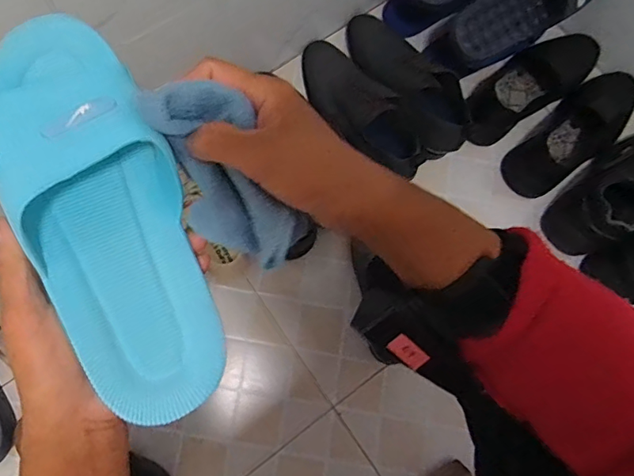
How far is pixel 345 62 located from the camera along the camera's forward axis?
32.61 inches

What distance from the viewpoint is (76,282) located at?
0.259 m

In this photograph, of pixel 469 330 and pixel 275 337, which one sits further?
pixel 275 337

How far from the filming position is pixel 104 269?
0.267 m

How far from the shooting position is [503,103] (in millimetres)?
865

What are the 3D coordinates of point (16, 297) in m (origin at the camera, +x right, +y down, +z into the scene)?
(-0.155, 0.031, 0.236)

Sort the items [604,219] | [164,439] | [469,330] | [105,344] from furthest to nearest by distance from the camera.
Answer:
[604,219] → [164,439] → [469,330] → [105,344]

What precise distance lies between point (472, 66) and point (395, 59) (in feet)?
0.425

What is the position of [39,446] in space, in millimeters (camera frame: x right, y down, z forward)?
(-141, 104, 240)

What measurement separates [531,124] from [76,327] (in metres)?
0.884

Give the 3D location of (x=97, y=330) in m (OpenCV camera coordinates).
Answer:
(-0.119, 0.050, 0.255)

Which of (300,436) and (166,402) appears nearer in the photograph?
(166,402)

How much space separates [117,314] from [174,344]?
3.6 centimetres

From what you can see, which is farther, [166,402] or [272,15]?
[272,15]

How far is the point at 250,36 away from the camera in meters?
0.773

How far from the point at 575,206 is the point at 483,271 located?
613 mm

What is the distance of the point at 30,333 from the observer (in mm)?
236

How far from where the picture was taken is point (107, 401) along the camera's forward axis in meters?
0.245

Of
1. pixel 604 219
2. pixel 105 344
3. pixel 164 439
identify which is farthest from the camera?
pixel 604 219

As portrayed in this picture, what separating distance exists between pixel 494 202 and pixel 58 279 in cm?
77.1

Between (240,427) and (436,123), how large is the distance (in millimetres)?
551

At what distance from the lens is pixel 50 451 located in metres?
0.242

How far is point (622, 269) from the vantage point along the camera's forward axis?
79.2 cm
